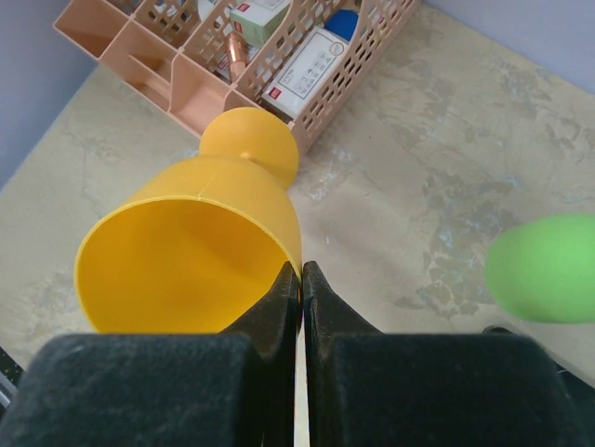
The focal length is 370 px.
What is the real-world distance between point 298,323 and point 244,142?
19.9 centimetres

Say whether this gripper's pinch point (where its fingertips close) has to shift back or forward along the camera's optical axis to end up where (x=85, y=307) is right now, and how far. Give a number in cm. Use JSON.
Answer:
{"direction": "back", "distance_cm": 1.9}

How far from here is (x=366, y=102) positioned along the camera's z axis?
0.464 metres

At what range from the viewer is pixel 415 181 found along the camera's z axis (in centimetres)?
44.3

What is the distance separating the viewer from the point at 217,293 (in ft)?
0.597

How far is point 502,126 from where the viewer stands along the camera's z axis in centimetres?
43.7

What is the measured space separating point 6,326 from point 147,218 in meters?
0.495

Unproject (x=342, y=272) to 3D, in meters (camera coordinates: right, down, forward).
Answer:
(0.047, 0.053, 0.440)

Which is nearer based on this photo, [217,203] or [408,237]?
[217,203]

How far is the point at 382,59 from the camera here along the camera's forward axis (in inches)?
18.46

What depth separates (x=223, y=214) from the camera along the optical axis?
7.30 inches

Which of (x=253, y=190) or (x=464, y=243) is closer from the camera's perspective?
(x=253, y=190)

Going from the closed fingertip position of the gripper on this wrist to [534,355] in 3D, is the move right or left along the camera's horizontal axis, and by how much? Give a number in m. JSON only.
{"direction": "right", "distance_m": 0.022}

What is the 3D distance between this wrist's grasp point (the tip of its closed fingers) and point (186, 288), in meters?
0.062

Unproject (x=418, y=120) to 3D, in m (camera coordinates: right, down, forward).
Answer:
(0.143, -0.134, 0.452)

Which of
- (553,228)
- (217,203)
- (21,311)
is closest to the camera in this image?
(217,203)

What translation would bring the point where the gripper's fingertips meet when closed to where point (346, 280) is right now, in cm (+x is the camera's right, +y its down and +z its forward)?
(5.2, 4.7, 28.8)

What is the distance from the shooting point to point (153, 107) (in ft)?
1.652

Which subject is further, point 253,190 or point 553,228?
point 553,228

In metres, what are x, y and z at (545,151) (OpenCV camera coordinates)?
(0.285, -0.091, 0.426)

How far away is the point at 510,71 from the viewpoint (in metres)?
0.444

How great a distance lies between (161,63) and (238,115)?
1.004 feet

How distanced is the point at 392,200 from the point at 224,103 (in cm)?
22.4

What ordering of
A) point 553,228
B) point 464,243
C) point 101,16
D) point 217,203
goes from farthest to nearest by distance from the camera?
point 101,16 → point 464,243 → point 553,228 → point 217,203

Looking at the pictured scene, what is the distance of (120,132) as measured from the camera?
50.7 cm

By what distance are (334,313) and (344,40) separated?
0.430m

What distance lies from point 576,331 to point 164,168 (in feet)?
1.751
